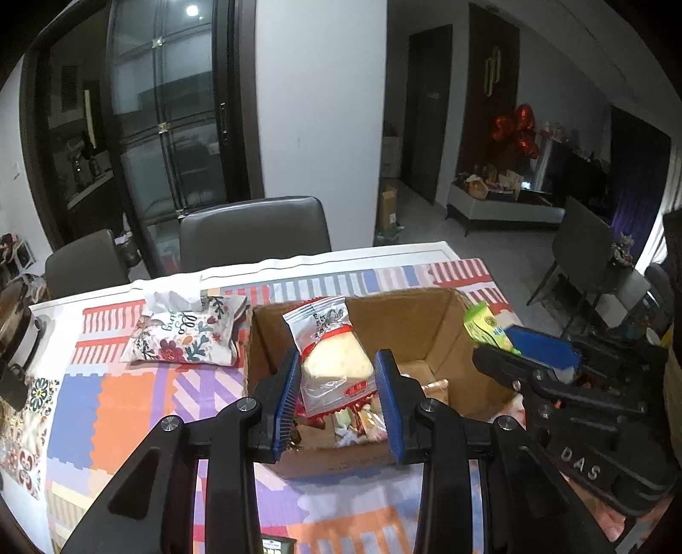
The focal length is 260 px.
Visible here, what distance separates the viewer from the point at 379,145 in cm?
116.7

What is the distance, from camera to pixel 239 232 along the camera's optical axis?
22.94 inches

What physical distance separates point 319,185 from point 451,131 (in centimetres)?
172.6

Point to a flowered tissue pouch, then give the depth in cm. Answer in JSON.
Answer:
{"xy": [183, 337], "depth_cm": 33.8}

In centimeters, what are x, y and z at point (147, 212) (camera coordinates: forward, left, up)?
(118.3, 111.0, 45.1)

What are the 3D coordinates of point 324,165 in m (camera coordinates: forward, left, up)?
(1.187, 0.066, 0.608)

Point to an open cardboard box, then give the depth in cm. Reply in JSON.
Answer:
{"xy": [431, 324], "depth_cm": 31.7}

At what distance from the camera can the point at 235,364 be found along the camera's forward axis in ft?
1.210

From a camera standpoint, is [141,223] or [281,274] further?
[141,223]

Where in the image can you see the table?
(77, 409)

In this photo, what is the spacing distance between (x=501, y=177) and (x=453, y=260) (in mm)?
2228

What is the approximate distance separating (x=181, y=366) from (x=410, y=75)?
11.763 feet

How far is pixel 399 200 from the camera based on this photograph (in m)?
2.738

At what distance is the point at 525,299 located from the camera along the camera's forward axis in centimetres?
153.8

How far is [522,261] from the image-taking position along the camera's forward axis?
74.73 inches

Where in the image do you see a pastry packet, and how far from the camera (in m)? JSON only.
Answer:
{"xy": [333, 354], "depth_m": 0.123}

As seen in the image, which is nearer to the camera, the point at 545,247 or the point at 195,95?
the point at 195,95

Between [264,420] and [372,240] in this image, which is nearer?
[264,420]

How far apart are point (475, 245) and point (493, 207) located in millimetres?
411

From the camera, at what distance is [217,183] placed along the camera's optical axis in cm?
120.7

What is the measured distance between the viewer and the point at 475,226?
7.266 ft
